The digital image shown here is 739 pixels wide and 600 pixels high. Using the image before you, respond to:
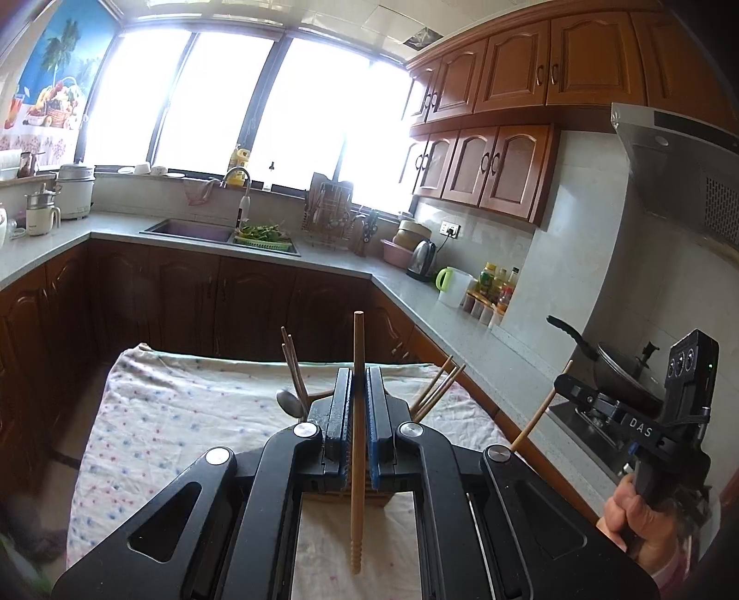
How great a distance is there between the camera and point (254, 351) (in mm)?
1381

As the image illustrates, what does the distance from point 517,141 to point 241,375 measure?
4.193 ft

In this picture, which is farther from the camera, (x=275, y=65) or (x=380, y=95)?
(x=380, y=95)

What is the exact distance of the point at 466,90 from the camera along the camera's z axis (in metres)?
1.03

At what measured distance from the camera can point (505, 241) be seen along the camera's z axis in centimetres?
130.1

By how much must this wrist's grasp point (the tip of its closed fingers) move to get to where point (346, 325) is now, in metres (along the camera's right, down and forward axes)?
(-0.048, 0.081, 1.343)

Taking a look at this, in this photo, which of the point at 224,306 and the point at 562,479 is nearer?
the point at 562,479

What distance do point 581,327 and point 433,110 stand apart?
131.9cm

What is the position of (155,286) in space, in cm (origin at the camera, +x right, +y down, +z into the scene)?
(-91.9, -7.3, 107.7)

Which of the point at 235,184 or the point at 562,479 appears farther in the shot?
the point at 235,184

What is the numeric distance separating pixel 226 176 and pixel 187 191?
281mm

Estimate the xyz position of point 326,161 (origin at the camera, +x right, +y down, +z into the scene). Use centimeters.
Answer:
(-20.2, -98.0, 179.9)

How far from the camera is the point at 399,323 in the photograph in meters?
1.11

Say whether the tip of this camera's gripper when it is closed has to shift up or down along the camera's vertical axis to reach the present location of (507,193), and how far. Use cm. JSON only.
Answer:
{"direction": "up", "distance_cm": 48.1}

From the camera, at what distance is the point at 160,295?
1.10m

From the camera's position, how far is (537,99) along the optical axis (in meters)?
0.67

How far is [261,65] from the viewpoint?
4.490 ft

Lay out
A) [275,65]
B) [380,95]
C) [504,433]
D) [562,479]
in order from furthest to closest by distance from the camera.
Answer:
1. [380,95]
2. [275,65]
3. [504,433]
4. [562,479]

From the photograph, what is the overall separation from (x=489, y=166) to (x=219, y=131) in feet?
5.41

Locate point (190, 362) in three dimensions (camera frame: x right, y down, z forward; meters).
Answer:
(-0.330, 0.118, 0.493)

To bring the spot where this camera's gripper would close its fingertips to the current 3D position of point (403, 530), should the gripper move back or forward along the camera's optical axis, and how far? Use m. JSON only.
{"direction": "forward", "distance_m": 0.168}

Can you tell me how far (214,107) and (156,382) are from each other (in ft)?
6.09

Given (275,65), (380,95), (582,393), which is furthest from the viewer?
(380,95)

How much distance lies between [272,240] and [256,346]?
537 millimetres

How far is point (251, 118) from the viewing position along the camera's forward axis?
1512 millimetres

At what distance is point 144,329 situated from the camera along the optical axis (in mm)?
1125

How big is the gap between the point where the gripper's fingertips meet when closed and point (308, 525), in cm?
29.7
